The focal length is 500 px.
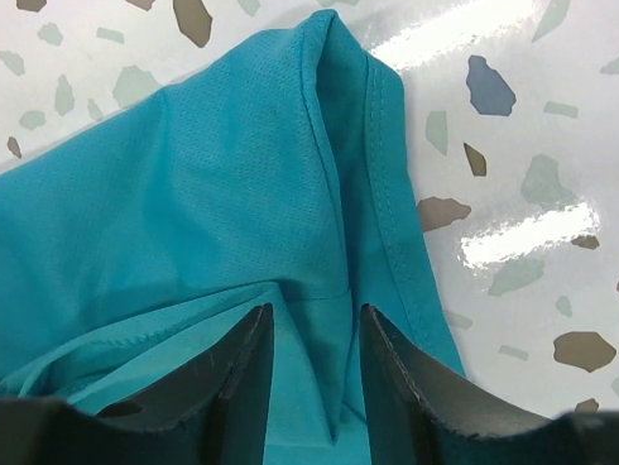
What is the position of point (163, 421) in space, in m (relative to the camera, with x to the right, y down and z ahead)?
(-0.019, 0.025, 0.065)

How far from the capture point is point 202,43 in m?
0.18

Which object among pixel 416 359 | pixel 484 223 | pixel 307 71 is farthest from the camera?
pixel 484 223

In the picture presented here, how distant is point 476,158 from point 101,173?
0.440 ft

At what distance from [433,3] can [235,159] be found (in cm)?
8.0

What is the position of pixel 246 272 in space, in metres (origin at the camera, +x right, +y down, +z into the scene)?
(-0.022, 0.014, 0.175)

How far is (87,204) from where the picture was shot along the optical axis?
189 millimetres

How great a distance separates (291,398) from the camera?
0.18 metres

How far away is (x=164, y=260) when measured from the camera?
191mm

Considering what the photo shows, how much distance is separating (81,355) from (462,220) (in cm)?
16.1

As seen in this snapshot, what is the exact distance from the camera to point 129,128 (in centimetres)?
18.1

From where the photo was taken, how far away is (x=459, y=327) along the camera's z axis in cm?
18.2

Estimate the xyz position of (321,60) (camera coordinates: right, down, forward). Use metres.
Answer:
(0.004, -0.050, 0.148)

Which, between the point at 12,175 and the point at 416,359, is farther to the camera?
the point at 12,175

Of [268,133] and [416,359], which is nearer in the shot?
[416,359]

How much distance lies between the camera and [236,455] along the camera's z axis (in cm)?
8.3

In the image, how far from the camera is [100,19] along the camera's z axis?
0.596 ft

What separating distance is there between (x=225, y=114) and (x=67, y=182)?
7.0 cm

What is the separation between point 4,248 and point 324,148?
0.452 ft

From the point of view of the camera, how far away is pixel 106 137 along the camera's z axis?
182 millimetres

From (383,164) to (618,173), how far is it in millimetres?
76

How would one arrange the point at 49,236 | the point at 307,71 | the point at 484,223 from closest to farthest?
the point at 307,71, the point at 484,223, the point at 49,236

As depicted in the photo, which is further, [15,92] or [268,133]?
[15,92]
